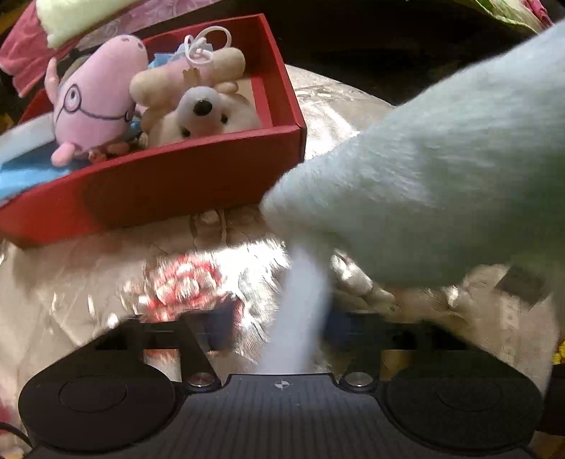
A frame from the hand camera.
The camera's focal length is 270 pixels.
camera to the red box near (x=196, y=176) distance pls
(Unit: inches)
6.2 inches
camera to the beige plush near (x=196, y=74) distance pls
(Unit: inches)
5.8 inches
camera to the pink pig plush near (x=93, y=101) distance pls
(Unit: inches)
5.1 inches
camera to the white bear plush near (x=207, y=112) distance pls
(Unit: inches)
5.9 inches
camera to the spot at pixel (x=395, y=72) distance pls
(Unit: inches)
28.4 inches
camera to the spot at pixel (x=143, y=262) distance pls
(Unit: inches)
6.8 inches
